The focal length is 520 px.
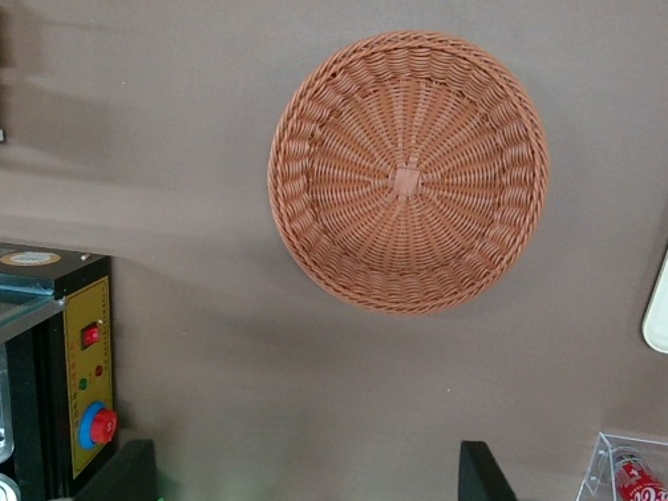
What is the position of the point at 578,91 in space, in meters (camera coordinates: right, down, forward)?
(0.265, -0.172, 0.560)

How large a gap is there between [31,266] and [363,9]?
458 millimetres

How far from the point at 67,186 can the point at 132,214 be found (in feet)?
0.280

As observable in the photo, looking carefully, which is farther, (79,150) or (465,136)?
(79,150)

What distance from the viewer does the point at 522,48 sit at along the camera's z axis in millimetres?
557

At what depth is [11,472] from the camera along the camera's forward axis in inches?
24.35

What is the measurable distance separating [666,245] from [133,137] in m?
0.635

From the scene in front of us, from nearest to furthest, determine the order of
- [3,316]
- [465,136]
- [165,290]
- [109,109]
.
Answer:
[3,316], [465,136], [109,109], [165,290]

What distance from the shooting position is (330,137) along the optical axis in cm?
58.8

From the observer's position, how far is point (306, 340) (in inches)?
25.82

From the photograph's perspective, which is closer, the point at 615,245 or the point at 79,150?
the point at 615,245

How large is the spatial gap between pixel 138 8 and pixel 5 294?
1.113 ft

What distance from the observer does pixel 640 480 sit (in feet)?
1.899

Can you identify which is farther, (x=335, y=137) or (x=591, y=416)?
(x=591, y=416)

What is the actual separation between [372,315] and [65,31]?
48.1cm

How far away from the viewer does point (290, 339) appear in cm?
65.8

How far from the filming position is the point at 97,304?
0.624 meters

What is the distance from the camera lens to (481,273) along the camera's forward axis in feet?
1.855

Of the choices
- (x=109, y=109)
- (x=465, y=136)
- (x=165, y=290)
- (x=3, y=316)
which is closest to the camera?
(x=3, y=316)

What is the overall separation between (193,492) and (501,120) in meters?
0.640

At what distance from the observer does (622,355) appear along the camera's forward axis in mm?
617

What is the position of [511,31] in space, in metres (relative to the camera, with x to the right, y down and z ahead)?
(0.190, -0.232, 0.555)

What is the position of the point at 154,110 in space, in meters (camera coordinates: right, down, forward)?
(-0.207, -0.161, 0.613)
